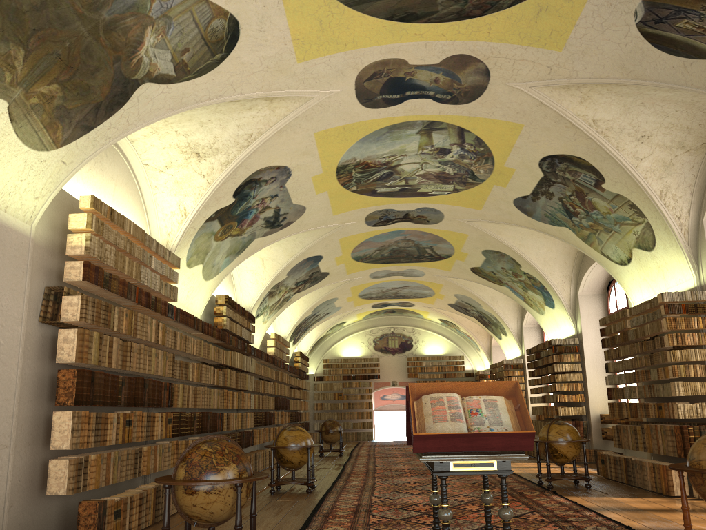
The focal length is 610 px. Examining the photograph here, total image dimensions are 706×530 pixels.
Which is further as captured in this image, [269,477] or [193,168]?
[269,477]

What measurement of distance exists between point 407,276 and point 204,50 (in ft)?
63.0

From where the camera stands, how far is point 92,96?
7.99 metres

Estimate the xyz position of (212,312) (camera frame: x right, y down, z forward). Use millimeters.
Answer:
(-3992, 996, 17395)

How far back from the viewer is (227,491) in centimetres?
663

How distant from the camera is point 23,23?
6.47 metres

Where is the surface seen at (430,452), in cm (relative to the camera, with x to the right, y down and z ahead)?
(81, 183, 640)

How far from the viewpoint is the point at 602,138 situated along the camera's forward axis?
1168cm

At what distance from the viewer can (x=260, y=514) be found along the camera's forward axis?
10402mm

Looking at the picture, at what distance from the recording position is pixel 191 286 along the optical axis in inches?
573

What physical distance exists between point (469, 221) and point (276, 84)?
972cm

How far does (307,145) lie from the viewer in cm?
1282

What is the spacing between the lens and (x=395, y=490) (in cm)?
1298

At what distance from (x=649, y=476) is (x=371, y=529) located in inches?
258

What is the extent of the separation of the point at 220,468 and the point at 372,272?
1943 centimetres

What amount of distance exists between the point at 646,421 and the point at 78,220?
1261cm

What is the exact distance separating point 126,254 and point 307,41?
4498mm

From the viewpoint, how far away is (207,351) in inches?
568

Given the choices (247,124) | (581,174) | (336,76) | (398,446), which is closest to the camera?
(336,76)

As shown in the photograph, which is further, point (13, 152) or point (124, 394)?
point (124, 394)

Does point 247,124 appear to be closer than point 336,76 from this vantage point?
No

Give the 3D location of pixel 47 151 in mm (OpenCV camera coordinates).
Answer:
(-3949, -1626, 7913)

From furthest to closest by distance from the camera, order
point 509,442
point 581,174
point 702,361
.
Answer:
point 581,174 → point 702,361 → point 509,442
